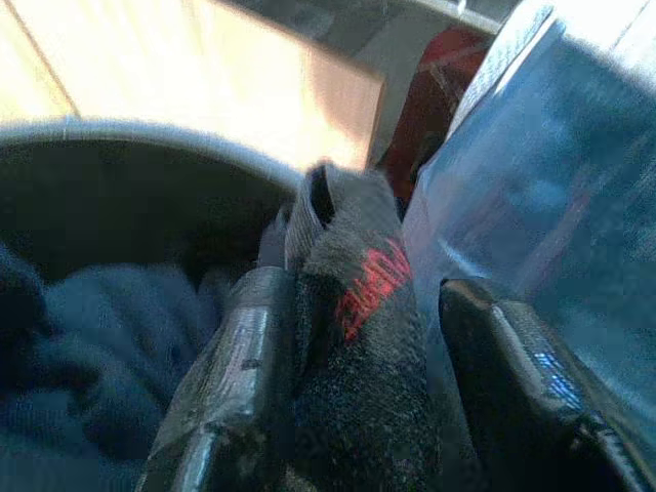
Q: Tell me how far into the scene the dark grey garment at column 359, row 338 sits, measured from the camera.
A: 8.9 centimetres
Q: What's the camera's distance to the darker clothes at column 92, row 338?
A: 13.3 centimetres
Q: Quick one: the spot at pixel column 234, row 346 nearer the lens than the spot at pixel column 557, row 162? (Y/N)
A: Y
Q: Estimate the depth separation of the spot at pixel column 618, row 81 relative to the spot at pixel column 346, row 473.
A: 16.0 centimetres
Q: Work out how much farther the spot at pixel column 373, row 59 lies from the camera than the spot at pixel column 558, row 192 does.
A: 17.2 centimetres
